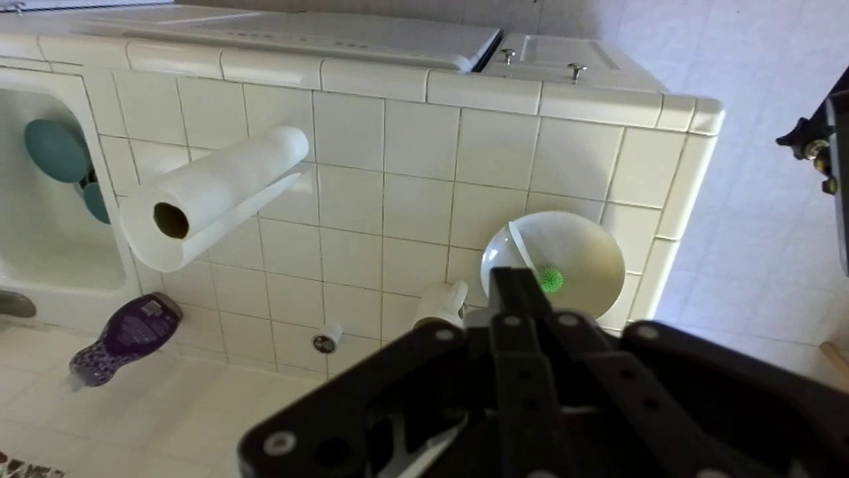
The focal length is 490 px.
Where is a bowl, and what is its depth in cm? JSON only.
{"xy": [593, 253], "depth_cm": 73.0}
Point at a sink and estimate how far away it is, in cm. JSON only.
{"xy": [52, 245], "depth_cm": 115.9}
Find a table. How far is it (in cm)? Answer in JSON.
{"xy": [412, 206], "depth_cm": 77.2}
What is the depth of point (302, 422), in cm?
9.1
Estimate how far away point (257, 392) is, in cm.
97.8
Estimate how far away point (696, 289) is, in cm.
182.7
